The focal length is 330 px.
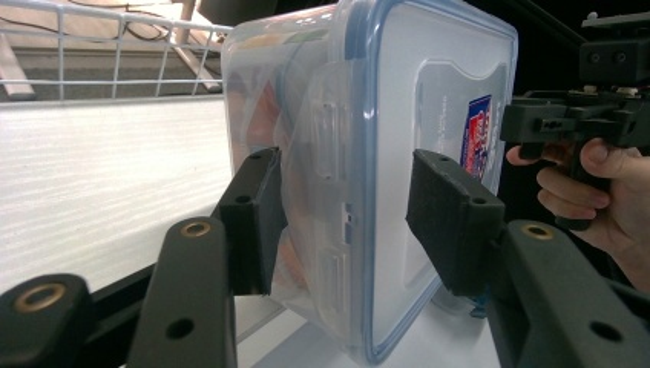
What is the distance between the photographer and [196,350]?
50 millimetres

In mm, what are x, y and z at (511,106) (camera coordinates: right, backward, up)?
(124, -221, 52)

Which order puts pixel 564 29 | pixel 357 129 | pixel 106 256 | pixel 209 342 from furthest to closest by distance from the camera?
pixel 564 29, pixel 106 256, pixel 357 129, pixel 209 342

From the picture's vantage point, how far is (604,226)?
0.266m

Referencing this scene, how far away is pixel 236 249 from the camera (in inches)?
3.30

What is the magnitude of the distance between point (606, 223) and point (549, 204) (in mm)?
41

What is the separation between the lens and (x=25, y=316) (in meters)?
0.056

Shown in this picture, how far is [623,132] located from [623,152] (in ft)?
0.071

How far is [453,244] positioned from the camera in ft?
0.280

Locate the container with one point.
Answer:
[399,115]

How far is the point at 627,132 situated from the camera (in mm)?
216

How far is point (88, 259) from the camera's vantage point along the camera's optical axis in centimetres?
31.3

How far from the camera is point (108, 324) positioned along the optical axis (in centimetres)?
6.7

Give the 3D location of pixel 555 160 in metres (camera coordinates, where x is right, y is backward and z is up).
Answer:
(0.193, -0.276, 0.020)

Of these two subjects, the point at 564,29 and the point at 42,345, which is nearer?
the point at 42,345

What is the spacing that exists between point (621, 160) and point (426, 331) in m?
0.322

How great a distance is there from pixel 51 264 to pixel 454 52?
36.9 cm

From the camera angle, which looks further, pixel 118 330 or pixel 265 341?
pixel 265 341
